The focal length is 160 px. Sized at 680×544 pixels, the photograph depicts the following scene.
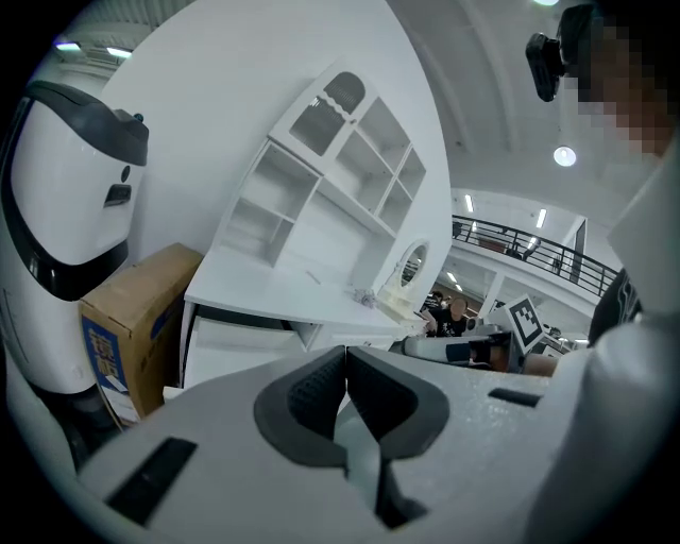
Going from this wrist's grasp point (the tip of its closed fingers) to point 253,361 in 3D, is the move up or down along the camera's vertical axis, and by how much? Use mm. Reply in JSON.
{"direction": "down", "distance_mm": 231}

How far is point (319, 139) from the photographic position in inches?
24.58

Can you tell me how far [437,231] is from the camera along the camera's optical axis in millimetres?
1968

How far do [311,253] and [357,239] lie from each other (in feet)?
1.289

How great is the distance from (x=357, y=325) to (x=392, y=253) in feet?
2.335

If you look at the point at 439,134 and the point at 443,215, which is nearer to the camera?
the point at 439,134

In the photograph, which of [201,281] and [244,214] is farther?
[244,214]

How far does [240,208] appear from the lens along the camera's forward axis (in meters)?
0.731

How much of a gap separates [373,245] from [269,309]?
1.003 m

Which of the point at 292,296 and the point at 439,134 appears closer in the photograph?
the point at 292,296

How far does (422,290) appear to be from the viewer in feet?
7.438

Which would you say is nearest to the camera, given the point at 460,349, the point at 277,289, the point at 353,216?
the point at 460,349

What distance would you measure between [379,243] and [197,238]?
117.8 cm

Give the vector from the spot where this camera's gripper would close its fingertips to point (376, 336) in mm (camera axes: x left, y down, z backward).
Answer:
(-162, 277, -642)

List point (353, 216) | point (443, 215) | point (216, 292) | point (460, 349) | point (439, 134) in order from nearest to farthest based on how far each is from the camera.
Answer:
point (460, 349), point (216, 292), point (353, 216), point (439, 134), point (443, 215)

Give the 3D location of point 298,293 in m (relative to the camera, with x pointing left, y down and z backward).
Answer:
(0.174, 0.095, -0.615)

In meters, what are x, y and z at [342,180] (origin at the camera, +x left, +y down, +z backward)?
(-0.002, -0.600, -0.988)

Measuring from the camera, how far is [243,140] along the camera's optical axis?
1.982 feet

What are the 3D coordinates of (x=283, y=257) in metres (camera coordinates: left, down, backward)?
(0.368, -0.076, -0.961)

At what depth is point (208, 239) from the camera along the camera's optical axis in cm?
68.3

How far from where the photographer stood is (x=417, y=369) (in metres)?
0.066

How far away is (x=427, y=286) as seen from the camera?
2.346m

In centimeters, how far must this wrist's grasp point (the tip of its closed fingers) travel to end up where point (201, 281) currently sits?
42.8

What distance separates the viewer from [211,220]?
0.664 m

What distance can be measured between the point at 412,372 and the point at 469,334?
21.0 cm

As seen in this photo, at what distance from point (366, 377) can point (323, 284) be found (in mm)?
909

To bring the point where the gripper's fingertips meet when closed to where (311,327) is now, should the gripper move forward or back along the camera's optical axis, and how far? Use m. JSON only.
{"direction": "forward", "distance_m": 0.428}
